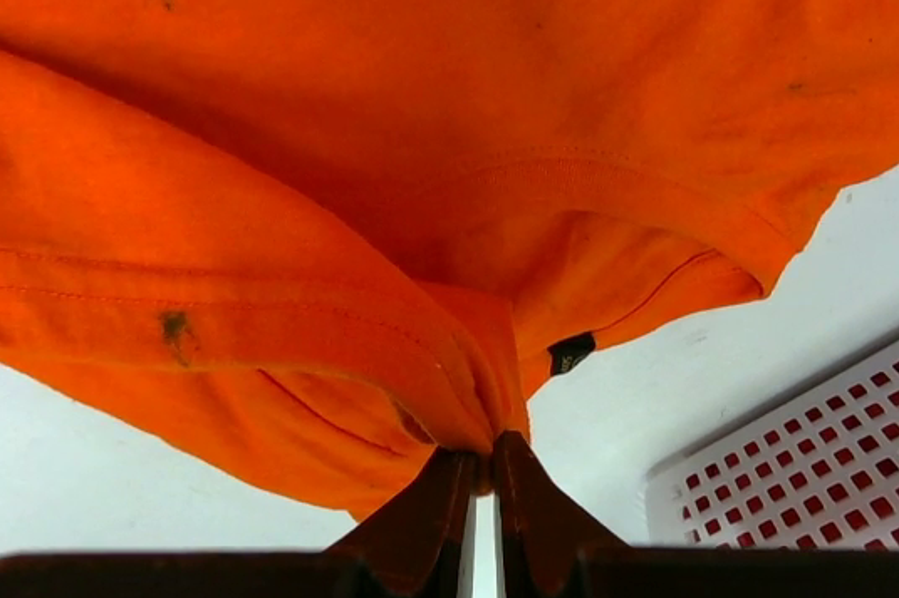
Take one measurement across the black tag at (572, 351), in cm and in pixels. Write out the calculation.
Actual span: about 1.7 cm
Opposite edges: (552, 362), (594, 341)
Span in pixels = sqrt((594 - 552)^2 + (362 - 341)^2) = 47 px
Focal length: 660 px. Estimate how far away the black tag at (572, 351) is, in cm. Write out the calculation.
Distance from the camera = focal length * actual span / span in pixels = 660 * 1.7 / 47 = 23.9 cm
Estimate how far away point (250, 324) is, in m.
0.14
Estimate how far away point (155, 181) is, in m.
0.14
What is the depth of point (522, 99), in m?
0.18
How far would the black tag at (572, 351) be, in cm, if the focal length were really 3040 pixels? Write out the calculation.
Distance from the camera = focal length * actual span / span in pixels = 3040 * 1.7 / 47 = 110.0 cm
